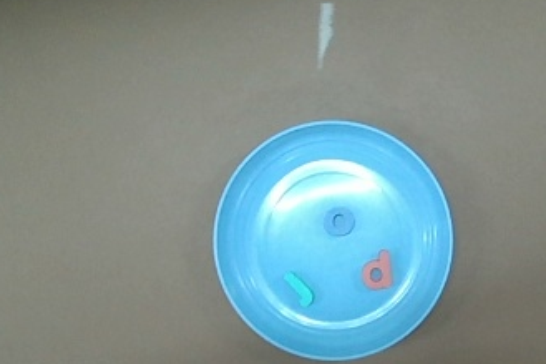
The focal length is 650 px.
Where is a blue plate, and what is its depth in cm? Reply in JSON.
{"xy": [332, 233], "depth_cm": 54.7}
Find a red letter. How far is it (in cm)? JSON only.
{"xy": [377, 275], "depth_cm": 55.0}
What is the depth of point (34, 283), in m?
0.560
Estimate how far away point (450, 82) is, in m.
0.539
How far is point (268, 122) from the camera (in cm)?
54.5
